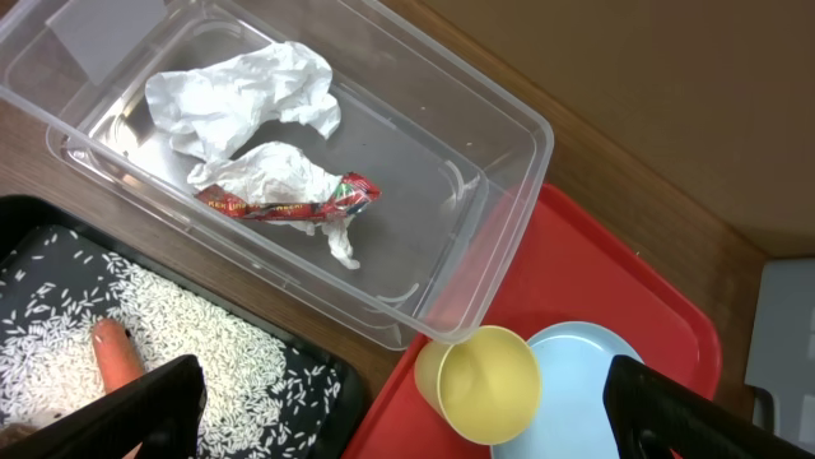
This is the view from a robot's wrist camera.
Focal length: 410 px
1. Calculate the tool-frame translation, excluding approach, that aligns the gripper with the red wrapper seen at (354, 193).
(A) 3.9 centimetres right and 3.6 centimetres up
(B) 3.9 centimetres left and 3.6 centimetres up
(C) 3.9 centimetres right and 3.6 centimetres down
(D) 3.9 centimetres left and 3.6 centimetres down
(D)
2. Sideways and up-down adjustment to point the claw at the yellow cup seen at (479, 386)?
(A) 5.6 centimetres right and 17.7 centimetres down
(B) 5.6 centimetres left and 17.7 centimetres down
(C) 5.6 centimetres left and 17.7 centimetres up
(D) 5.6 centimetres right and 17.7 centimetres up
(A)
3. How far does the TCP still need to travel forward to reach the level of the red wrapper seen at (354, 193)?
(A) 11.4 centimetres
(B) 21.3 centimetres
(B)
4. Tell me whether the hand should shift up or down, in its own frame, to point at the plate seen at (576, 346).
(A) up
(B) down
(B)
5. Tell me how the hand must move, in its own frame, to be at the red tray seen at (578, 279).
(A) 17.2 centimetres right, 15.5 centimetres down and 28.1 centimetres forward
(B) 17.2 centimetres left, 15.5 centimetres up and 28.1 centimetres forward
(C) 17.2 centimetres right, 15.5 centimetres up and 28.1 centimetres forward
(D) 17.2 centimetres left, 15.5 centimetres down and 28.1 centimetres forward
(A)
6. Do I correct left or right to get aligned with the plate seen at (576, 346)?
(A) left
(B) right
(B)
